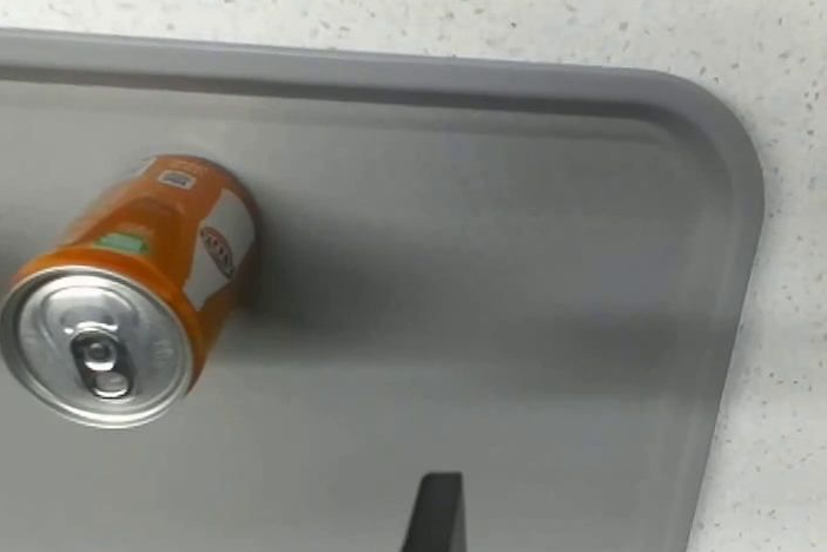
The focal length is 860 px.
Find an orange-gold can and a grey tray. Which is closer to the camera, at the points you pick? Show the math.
Orange-gold can: pixel (120, 301), depth ≈ 24.4 cm
Grey tray: pixel (482, 330), depth ≈ 37.5 cm
Comparison: 24.4 < 37.5
Closer to the camera: orange-gold can
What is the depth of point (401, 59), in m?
0.303
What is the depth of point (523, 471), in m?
0.419
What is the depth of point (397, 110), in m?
0.323
